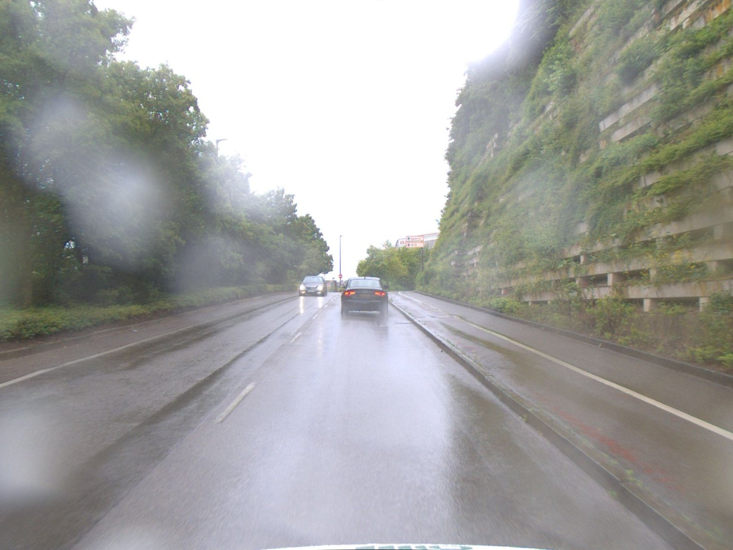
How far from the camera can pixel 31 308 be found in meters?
16.7

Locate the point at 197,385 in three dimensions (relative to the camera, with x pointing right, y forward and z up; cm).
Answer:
(-228, 1001, -141)

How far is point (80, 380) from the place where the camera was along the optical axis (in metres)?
10.5

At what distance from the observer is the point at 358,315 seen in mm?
26400

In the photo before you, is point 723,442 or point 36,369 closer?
point 723,442

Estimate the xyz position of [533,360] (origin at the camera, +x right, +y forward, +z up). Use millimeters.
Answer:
(2688, 11858, -1305)

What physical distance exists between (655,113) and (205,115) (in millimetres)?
17745

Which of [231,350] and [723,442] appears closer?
[723,442]

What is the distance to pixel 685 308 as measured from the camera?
1297 centimetres

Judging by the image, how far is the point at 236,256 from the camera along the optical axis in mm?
40397

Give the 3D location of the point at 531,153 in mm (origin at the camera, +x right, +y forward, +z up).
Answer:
(6446, 28814, 4519)

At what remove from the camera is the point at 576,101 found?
78.2ft

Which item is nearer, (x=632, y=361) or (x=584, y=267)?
(x=632, y=361)

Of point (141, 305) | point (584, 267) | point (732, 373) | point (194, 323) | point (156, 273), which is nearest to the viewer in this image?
point (732, 373)

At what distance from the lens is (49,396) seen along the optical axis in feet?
30.0

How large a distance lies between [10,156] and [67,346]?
4731 millimetres

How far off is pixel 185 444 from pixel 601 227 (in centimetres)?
1384

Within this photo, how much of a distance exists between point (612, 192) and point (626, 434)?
12.6 m

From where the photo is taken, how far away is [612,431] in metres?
6.59

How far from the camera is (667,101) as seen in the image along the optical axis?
15909 millimetres

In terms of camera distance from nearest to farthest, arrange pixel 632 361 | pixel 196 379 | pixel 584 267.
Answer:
1. pixel 196 379
2. pixel 632 361
3. pixel 584 267

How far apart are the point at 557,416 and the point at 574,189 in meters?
14.6

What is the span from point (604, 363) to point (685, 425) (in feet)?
14.7
